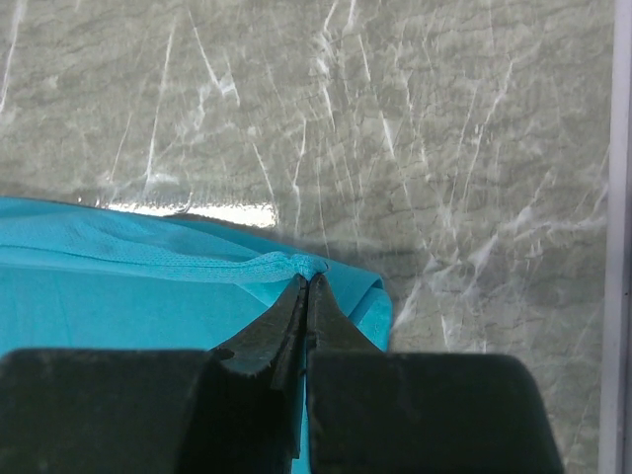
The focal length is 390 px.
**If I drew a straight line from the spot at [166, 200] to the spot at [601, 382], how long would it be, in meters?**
0.261

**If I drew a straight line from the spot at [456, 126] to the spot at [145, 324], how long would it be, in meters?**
0.216

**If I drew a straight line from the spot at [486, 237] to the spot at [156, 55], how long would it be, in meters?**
0.220

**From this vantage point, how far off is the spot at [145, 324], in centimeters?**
23.9

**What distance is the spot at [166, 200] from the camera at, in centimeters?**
23.7

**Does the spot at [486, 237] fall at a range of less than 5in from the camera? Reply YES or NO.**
NO

